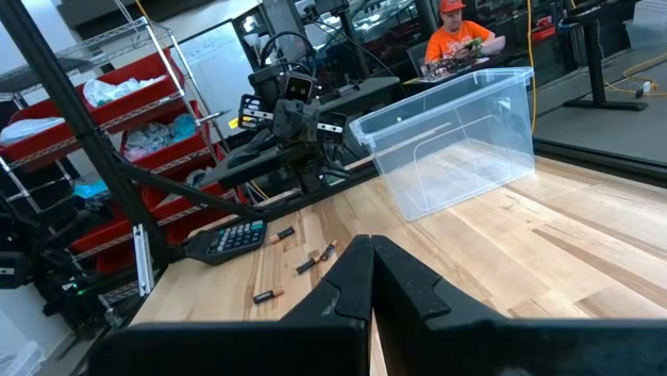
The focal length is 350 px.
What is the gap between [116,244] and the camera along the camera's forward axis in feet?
7.78

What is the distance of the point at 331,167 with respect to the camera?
0.85 meters

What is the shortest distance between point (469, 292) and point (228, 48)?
3326 mm

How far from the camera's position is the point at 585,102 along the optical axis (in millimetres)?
2849

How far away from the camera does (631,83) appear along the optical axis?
9.145 feet

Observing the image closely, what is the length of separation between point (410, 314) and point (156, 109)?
2664mm

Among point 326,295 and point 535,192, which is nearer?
point 326,295

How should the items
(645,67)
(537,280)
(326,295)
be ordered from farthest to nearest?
(645,67)
(537,280)
(326,295)

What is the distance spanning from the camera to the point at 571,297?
28.7 centimetres

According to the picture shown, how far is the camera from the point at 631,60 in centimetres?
322.2

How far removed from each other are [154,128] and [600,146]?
9.937 ft

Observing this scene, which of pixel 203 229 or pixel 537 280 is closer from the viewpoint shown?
pixel 537 280

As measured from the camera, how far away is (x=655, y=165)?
0.39 meters

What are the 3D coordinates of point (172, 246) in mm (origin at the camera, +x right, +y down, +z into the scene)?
(-365, 133, 788)

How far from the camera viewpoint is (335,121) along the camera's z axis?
24.74 inches

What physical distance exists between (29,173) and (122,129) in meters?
0.69

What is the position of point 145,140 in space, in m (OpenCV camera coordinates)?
(-1.333, -0.339, 2.462)

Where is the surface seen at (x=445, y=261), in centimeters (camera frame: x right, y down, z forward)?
(13.2, 8.6, 40.2)

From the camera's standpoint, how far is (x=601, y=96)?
264.1cm

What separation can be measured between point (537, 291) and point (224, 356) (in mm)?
346

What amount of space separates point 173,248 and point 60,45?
3.22 m

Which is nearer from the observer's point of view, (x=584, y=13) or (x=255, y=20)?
(x=584, y=13)

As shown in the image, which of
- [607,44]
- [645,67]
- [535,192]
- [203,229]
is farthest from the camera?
[607,44]
